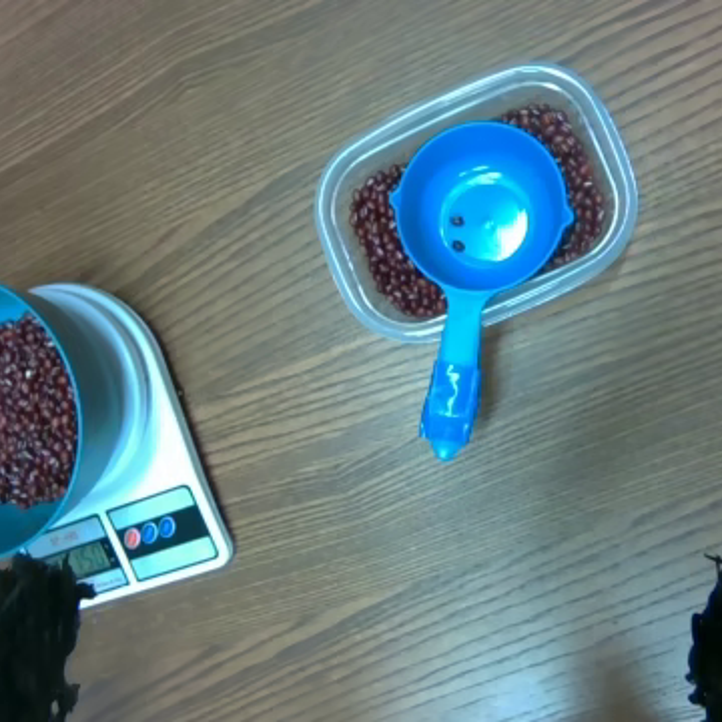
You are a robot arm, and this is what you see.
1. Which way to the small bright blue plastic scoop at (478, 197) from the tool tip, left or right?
I'm going with right.
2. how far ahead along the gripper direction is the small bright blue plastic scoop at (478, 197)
About 30.5 centimetres, forward only.
